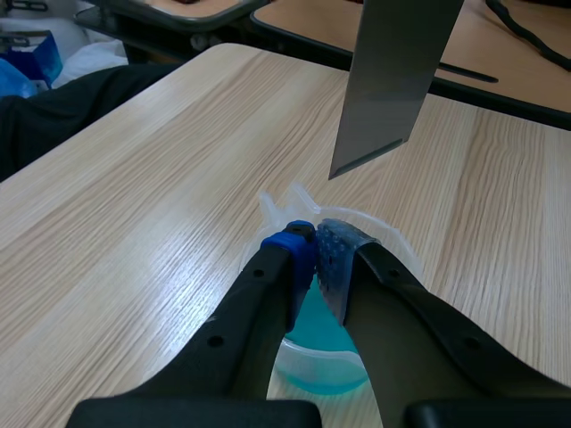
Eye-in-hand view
Q: I need to know: is point (542, 176) over 70 centimeters from the camera?
A: No.
Q: Please determine how far apart point (382, 237) and point (508, 203) are. Tell me briefly.
A: Point (382, 237) and point (508, 203) are 21.9 centimeters apart.
Q: So how far away from us is point (187, 301) in this picture? Tell me briefly.
A: From where the picture was taken, point (187, 301) is about 26.3 centimeters away.
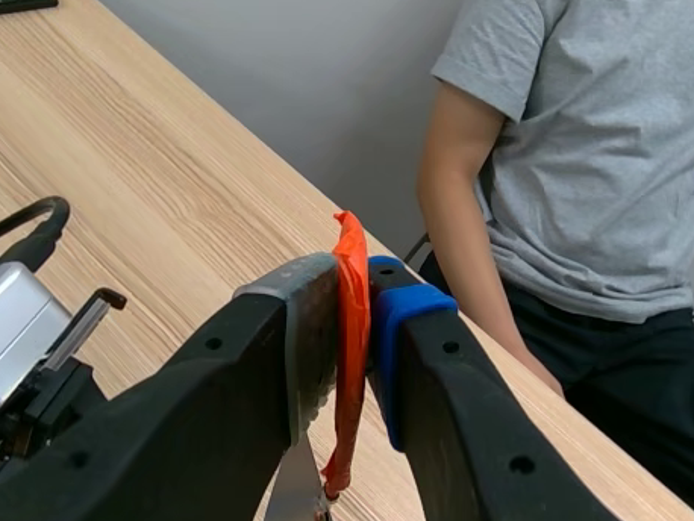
Q: I need to know: is point (218, 224) over 90 centimeters from the camera?
A: No.
Q: Please determine how far apart point (485, 462) and point (212, 340) are. Tell me briefly.
A: Point (485, 462) and point (212, 340) are 4.4 centimeters apart.
Q: So how far away from us is point (402, 314) in this picture? Tell me briefly.
A: From where the picture was taken, point (402, 314) is about 10.1 centimeters away.
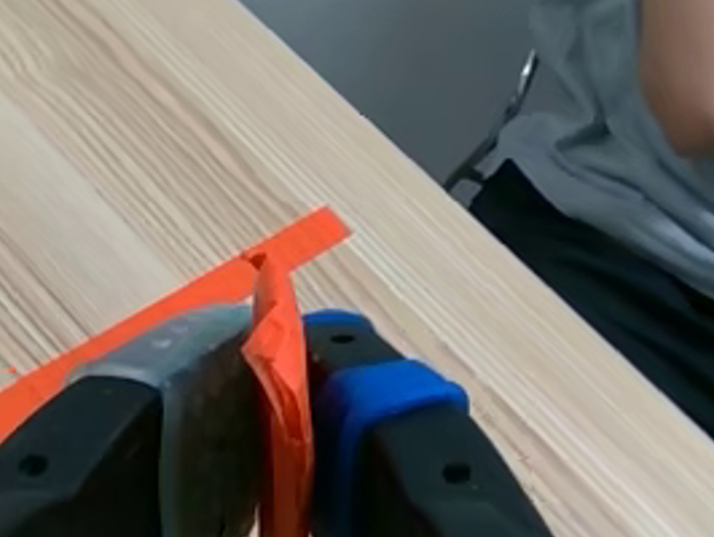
Q: I need to know: is point (245, 138) over 90 centimeters from the camera?
A: No.
Q: Please determine how far apart point (578, 498) and point (468, 63) are. Tell me briefly.
A: Point (578, 498) and point (468, 63) are 69.8 centimeters apart.
Q: So how far away from us is point (46, 339) in this picture? Tell me briefly.
A: From where the picture was taken, point (46, 339) is about 42.0 centimeters away.
